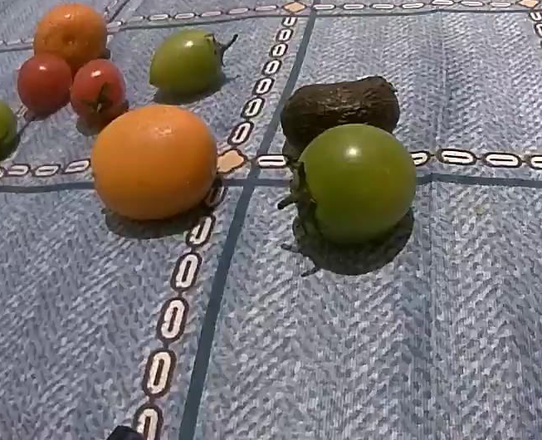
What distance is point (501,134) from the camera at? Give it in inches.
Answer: I'd say 7 inches.
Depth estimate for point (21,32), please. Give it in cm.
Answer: Its depth is about 31 centimetres.
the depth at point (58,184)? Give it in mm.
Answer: I'd say 189 millimetres.
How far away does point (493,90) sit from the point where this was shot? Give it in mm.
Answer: I'd say 188 millimetres.
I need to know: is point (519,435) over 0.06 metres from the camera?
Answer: Yes.
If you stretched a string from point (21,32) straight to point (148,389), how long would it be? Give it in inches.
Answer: Estimated: 12 inches.
